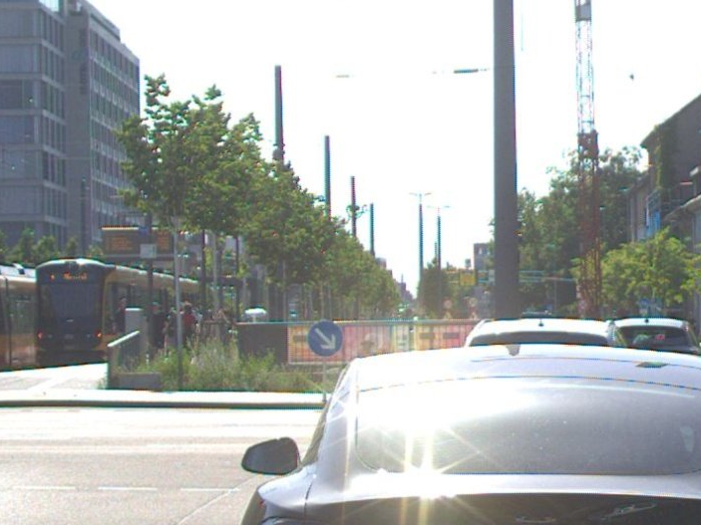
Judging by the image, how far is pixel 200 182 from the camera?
67.3 m

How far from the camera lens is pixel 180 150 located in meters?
66.6

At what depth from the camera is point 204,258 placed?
67009 mm

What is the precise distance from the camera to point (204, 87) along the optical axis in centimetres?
6740

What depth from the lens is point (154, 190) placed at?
66.4 m

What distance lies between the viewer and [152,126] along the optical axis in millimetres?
67094

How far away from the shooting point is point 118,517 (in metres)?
24.4

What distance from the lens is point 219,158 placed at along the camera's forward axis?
222ft
